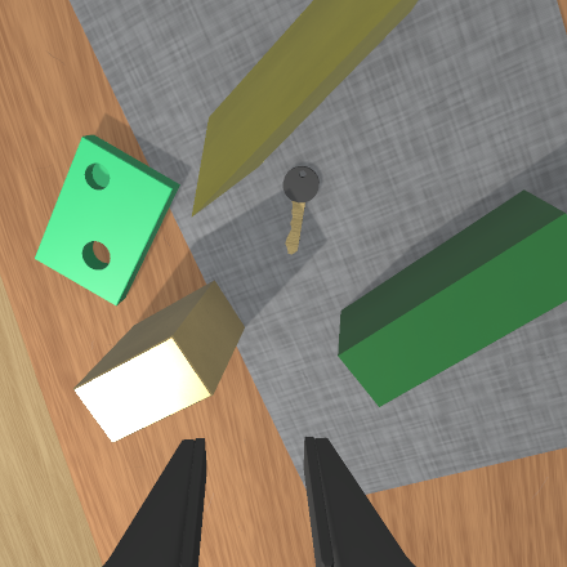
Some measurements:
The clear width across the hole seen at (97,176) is 1.6 cm.
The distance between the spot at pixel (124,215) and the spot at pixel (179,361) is 10.6 cm.
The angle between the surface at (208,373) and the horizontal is 90 degrees.
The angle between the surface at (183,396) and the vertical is 90 degrees.
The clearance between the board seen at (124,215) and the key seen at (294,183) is 6.3 cm.
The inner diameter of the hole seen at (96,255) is 1.9 cm.
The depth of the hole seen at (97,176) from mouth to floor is 1.0 cm.
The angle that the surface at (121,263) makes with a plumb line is 90 degrees.
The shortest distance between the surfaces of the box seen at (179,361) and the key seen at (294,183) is 5.0 cm.
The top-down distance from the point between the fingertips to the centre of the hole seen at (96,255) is 13.8 cm.
